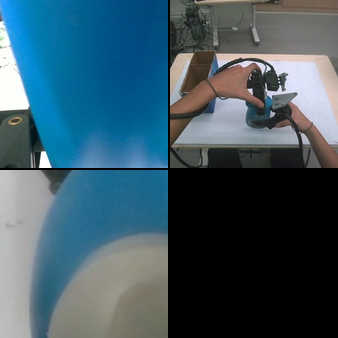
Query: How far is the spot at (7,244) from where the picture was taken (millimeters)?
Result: 407
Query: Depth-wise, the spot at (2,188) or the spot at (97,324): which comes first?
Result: spot at (97,324)
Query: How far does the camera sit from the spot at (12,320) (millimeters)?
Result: 427
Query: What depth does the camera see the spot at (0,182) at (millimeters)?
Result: 391
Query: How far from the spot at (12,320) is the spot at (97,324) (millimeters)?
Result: 370
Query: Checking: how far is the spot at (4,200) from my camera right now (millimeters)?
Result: 396
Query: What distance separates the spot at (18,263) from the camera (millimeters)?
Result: 411
